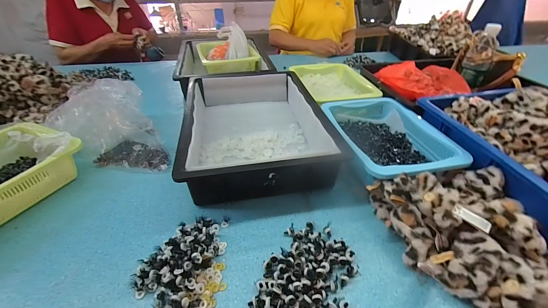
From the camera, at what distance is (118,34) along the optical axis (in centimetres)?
121.2

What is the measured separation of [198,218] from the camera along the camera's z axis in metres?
0.447

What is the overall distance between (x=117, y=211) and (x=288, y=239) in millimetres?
315

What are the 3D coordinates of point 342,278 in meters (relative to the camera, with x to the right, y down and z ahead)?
(0.096, 0.174, 0.362)

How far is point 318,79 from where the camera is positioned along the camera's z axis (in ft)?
2.868

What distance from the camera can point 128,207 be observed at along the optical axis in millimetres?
477

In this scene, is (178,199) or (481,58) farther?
(481,58)

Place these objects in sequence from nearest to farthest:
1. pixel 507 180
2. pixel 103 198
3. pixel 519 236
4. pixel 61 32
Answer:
pixel 519 236
pixel 507 180
pixel 103 198
pixel 61 32

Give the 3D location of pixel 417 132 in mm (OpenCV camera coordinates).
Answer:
(326, -48, 586)

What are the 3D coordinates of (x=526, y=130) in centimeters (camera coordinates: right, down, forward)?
(45.5, -4.3, 46.6)

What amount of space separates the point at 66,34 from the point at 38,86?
539 mm

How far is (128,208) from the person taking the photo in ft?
1.559

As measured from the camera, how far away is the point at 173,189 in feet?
1.693

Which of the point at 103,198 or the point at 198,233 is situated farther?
the point at 103,198

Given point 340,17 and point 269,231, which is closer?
point 269,231

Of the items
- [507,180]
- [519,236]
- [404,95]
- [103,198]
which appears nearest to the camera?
[519,236]

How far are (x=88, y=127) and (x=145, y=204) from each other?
224 mm

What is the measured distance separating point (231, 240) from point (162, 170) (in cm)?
24.0

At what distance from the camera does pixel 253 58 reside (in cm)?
93.5

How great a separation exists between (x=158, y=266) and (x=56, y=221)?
0.232m

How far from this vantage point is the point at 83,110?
0.535 meters

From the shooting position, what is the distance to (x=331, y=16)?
4.008 feet

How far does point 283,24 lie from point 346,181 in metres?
0.961
